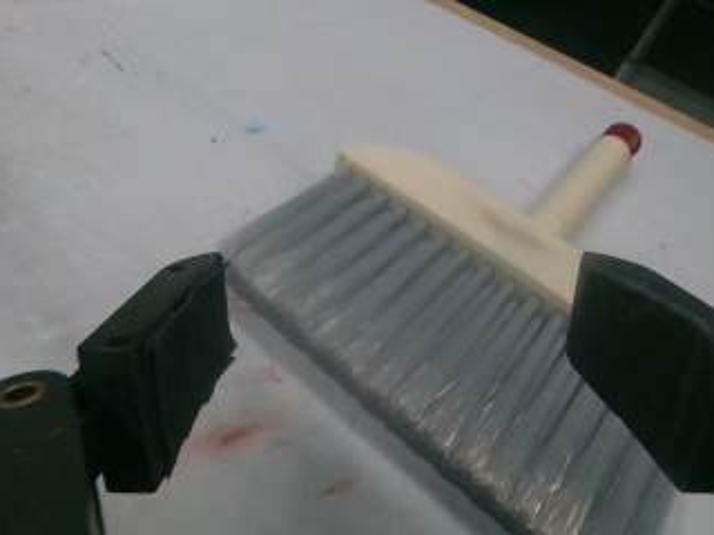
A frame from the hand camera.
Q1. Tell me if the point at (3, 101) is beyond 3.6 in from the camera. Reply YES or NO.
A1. YES

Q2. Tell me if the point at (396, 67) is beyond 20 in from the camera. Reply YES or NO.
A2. NO

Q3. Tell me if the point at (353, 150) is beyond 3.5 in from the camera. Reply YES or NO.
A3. YES

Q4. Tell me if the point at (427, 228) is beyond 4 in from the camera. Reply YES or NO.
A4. YES

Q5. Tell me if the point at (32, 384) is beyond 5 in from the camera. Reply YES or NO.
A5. NO

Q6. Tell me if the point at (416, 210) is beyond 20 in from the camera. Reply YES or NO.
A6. NO

